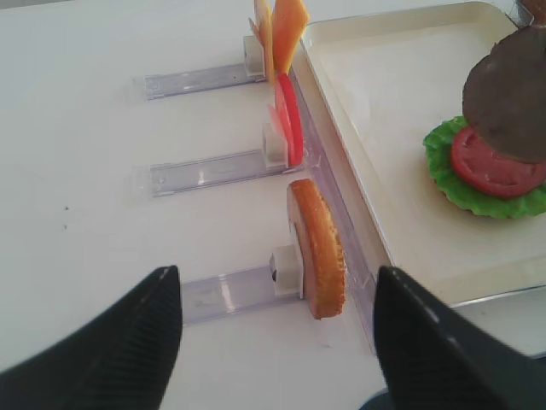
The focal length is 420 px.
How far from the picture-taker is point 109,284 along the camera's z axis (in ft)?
1.15

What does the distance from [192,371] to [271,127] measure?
21.4 centimetres

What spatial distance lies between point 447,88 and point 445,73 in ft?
0.08

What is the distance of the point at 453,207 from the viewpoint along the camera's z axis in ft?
1.21

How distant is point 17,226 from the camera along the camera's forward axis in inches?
15.31

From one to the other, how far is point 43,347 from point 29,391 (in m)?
0.31

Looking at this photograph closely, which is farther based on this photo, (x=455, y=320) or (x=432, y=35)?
(x=432, y=35)

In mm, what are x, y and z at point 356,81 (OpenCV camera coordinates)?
(93, -118, 474)

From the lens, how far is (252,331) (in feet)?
1.04

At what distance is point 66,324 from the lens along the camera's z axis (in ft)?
1.09

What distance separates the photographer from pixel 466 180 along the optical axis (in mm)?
357

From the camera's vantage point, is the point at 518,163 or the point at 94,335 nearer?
the point at 94,335

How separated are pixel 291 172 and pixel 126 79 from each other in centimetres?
24.0

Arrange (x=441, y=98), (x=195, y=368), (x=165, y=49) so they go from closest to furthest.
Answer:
(x=195, y=368)
(x=441, y=98)
(x=165, y=49)

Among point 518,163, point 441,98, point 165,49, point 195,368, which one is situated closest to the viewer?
point 195,368

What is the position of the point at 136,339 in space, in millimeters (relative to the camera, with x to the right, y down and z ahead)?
(-28, 32, 86)

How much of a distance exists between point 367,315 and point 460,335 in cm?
25.5

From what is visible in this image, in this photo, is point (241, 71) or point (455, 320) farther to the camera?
point (241, 71)

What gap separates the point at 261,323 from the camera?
32.2 centimetres

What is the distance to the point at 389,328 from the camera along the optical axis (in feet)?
0.33

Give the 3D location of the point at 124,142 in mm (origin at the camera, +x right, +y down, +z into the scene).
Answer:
(-157, -46, 440)

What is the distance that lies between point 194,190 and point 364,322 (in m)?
0.19

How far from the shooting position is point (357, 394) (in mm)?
286
